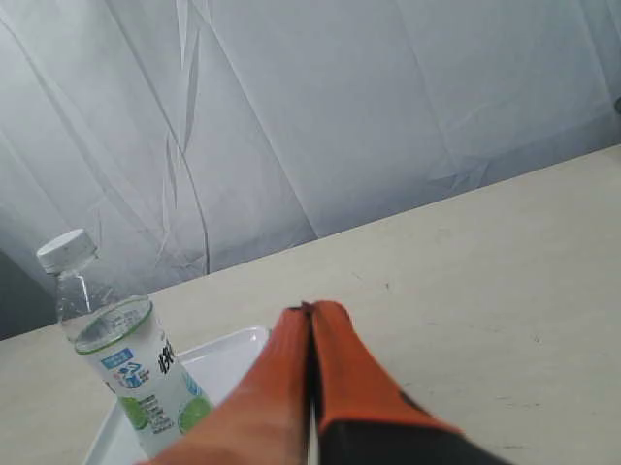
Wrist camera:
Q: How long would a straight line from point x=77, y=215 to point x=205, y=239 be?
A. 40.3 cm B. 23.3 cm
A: B
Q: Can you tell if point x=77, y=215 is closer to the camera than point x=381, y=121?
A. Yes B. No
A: B
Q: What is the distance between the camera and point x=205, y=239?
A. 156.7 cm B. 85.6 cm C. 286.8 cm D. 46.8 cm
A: B
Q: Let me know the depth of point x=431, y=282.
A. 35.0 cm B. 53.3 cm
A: B
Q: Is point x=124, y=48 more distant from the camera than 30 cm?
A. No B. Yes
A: B
